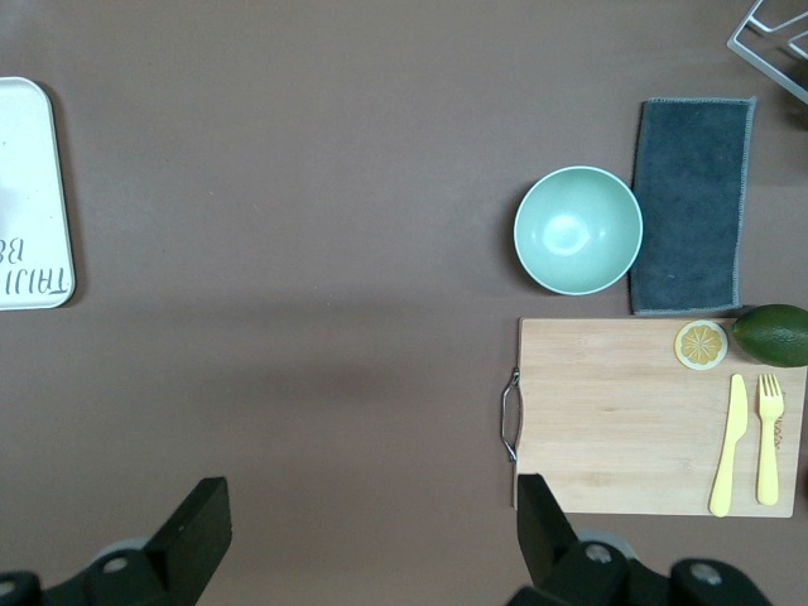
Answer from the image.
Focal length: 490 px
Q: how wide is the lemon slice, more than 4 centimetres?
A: Yes
